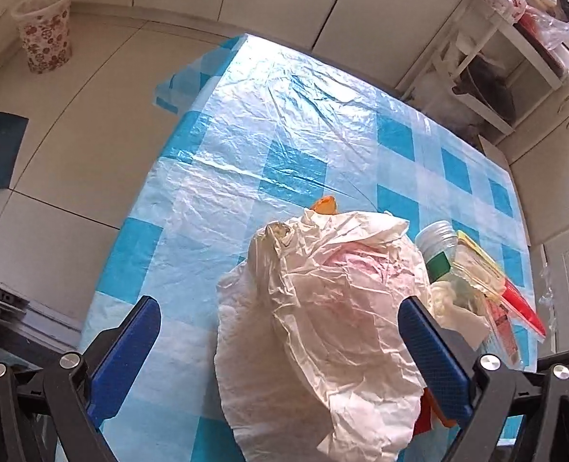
[request] i need the depth for the spot at pixel (189, 271)
[reply] 18.7 centimetres
[request] which is nearer, the checked table at (279, 154) or the spot at pixel (110, 361)
[reply] the spot at pixel (110, 361)
[request] Where along the depth axis is the spot at pixel (377, 112), counting from the camera?
[reply] 33.1 centimetres
